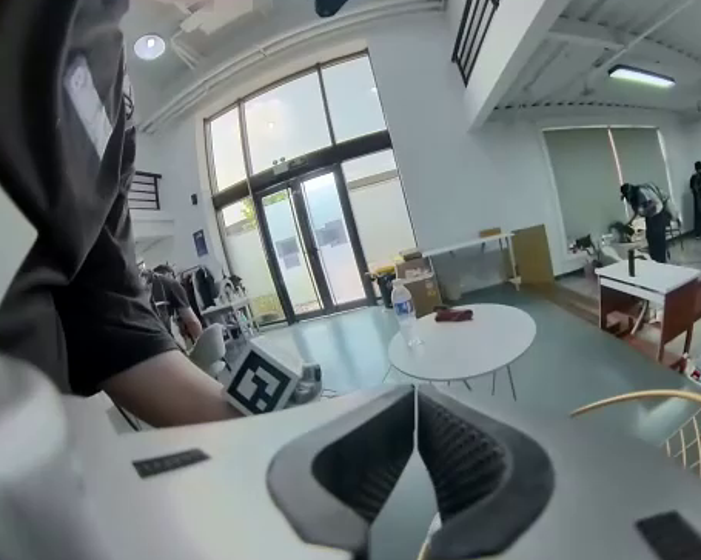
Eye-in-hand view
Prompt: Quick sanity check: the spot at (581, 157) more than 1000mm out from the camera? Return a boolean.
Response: true

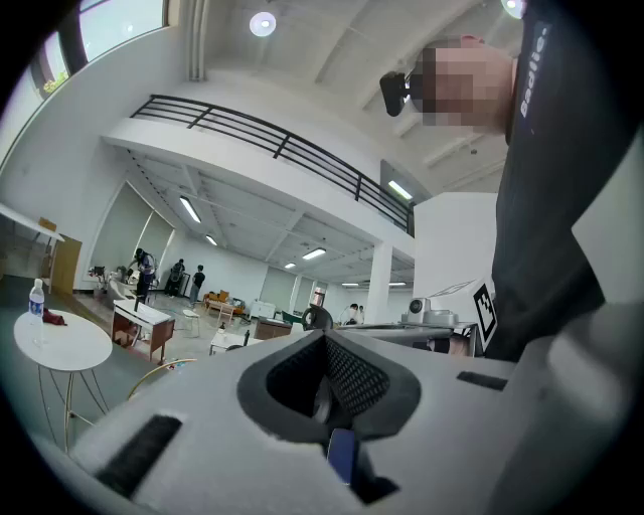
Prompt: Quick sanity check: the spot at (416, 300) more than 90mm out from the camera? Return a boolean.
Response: true

